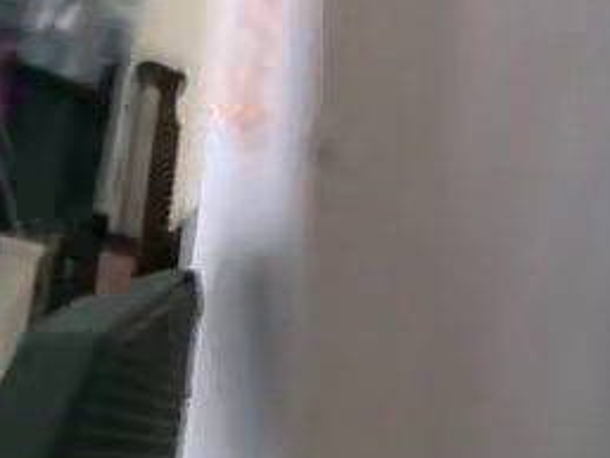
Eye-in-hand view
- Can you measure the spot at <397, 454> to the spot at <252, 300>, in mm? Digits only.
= 22
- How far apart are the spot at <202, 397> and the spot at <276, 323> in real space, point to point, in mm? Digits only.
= 11
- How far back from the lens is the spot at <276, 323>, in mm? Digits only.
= 96
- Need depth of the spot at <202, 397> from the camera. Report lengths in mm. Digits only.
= 99
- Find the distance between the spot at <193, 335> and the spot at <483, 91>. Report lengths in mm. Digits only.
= 52
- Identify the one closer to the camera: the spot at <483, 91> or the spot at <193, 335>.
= spot at <193, 335>
